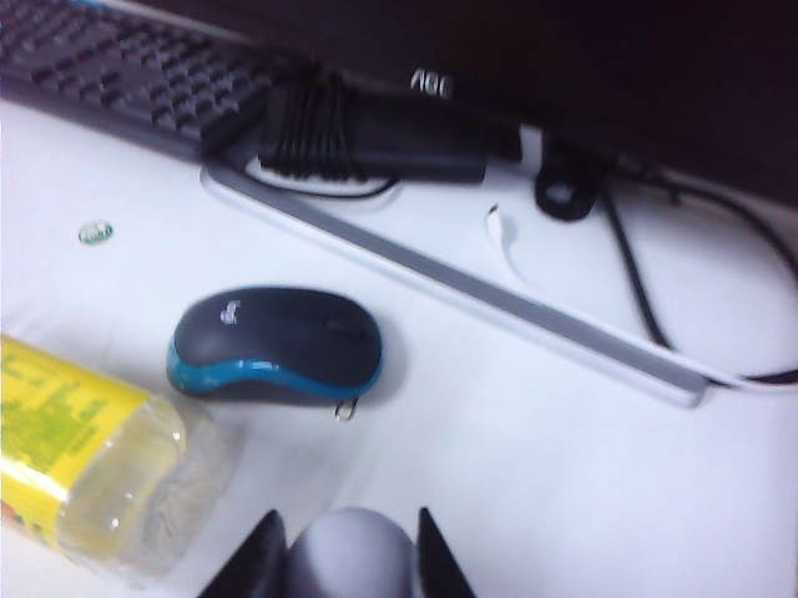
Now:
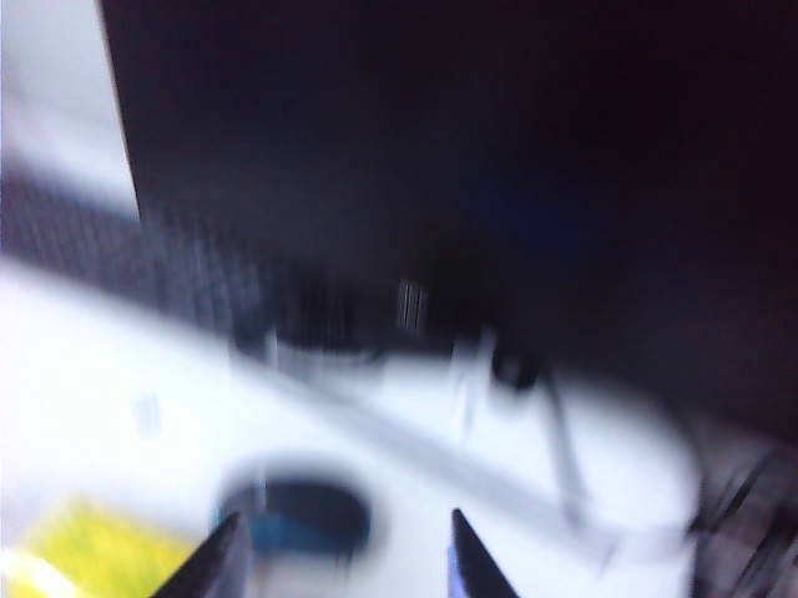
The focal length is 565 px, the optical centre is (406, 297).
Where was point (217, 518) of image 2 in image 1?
[173, 354]
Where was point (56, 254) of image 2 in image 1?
out of view
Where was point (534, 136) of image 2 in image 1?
out of view
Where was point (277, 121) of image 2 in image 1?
out of view
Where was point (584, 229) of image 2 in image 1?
out of view
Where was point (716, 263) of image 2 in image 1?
out of view
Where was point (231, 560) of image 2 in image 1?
on the gripper
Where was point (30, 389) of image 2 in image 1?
out of view
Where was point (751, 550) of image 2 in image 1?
out of view
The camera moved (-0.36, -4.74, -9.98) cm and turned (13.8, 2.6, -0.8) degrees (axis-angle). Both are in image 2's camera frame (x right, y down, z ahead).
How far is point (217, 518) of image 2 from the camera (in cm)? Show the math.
In image 1: (173, 354)
Lens distortion: small
Corrected for the turn = (173, 354) rotated by (-13.8, -2.6, 0.8) degrees = (126, 497)
Shift in x = 126 - 217 = -91 px
Pixels from centre = 126 - 406 = -280 px
Depth = (focal length * move right - pixels from centre * move ahead) / shift = (565 * (-0.36) - (-280) * (-9.98)) / (-91) = (-203.4 - 2794.4) / (-91) = -2997.8 / (-91) = 32.9 cm
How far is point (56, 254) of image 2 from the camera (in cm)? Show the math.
In image 1: out of view, so can't triangulate
Estimated depth ~ 53.7 cm
